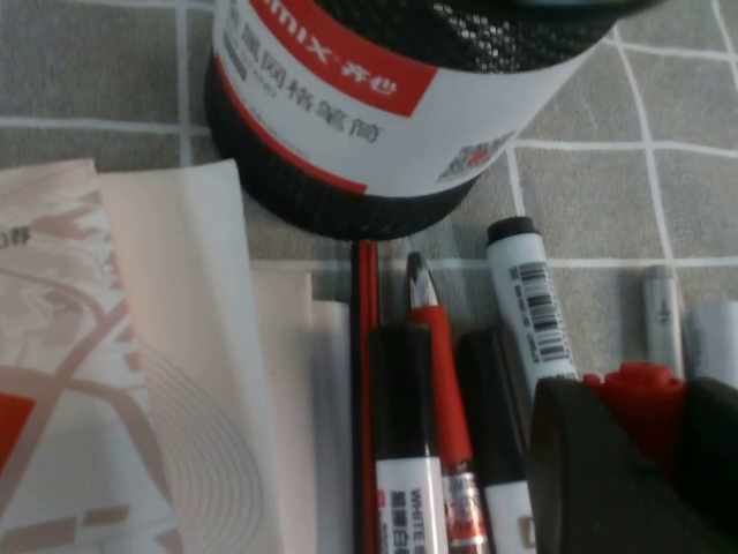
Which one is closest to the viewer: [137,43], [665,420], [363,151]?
[665,420]

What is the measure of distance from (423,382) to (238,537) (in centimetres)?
5.3

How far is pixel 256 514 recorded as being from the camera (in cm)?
13.7

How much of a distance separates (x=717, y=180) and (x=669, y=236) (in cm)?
3.1

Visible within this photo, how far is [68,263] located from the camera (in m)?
0.135

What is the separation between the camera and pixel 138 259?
0.149 meters

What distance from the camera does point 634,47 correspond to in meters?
0.238

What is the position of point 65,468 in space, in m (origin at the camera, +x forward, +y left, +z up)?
(0.118, 0.050, -0.031)

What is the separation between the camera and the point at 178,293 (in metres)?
0.149

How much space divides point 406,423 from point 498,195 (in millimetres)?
80

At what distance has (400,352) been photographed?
16.1 cm

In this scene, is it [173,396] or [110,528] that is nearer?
[110,528]

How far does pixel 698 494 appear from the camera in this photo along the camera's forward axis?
0.354 feet

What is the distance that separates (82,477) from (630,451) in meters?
0.087

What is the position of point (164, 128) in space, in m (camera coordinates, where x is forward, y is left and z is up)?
(0.183, 0.052, 0.041)

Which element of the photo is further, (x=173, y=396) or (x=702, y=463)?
(x=173, y=396)

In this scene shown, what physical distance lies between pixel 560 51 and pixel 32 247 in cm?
10.3

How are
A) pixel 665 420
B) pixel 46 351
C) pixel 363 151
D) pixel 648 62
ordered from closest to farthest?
pixel 665 420
pixel 46 351
pixel 363 151
pixel 648 62

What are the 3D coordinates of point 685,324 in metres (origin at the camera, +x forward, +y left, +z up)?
(0.204, -0.094, -0.011)

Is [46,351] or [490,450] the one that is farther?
[490,450]

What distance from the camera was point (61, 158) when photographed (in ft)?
0.569

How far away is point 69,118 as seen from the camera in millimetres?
178

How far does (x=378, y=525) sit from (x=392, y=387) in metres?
0.030
